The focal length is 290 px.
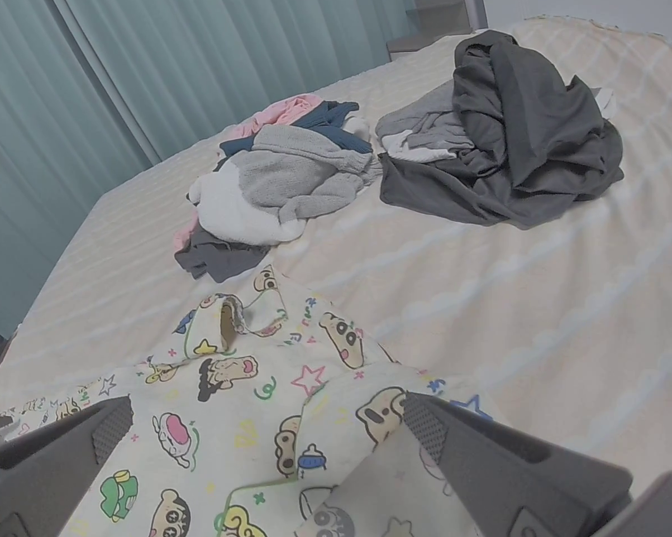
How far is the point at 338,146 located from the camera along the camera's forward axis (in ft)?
1.339

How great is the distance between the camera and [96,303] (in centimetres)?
38.6

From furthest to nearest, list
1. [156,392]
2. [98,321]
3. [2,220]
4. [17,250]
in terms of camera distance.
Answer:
[17,250] → [2,220] → [98,321] → [156,392]

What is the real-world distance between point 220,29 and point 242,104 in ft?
1.158

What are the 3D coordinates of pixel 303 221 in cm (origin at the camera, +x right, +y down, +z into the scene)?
(-4.2, -6.2, 38.6)

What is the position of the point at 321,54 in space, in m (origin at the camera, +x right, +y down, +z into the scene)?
(-0.020, -1.009, 1.190)

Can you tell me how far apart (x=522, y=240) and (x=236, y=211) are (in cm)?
32.2

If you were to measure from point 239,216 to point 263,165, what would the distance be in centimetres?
8.1

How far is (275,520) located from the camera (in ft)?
0.486

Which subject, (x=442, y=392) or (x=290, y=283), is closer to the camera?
(x=442, y=392)

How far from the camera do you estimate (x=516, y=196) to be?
297 mm

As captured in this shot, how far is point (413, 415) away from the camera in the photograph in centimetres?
10.1

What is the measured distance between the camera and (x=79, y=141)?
0.896 metres

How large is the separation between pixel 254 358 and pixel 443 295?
0.178m

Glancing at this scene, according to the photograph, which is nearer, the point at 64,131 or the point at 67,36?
the point at 67,36

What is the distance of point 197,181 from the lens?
379mm

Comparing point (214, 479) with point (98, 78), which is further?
point (98, 78)

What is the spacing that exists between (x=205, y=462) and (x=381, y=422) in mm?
131

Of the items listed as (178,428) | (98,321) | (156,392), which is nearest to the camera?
(178,428)

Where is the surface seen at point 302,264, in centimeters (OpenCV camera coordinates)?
(-3.8, -0.5, 33.4)

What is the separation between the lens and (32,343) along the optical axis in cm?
35.2

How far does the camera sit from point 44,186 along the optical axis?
0.907 meters

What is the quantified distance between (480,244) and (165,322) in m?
0.369
